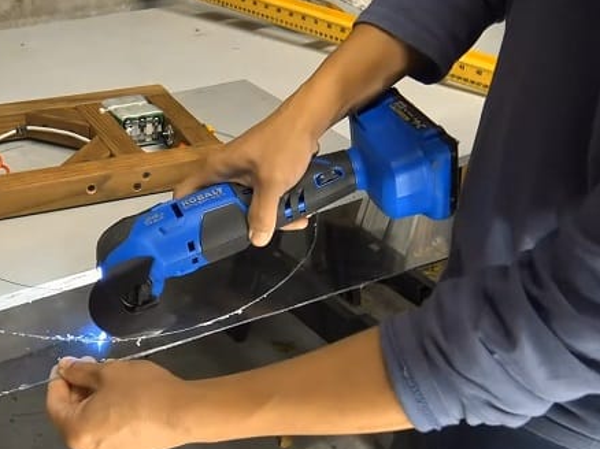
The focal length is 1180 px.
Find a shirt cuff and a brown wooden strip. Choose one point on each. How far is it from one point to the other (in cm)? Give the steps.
Shirt cuff: at (411, 374), depth ≈ 81.8 cm
Brown wooden strip: at (34, 192), depth ≈ 115.4 cm
Gap in the image plane ≈ 33.1 cm
Depth gap = 115.4 − 81.8 = 33.6 cm
Distance = √(gap in the image plane² + depth gap²) = √(33.1² + 33.6²) = 47.2 cm
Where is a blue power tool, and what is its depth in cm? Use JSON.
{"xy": [221, 208], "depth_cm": 104.9}
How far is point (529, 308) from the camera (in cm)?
78.0
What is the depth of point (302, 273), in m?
1.233
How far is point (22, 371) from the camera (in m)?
1.125
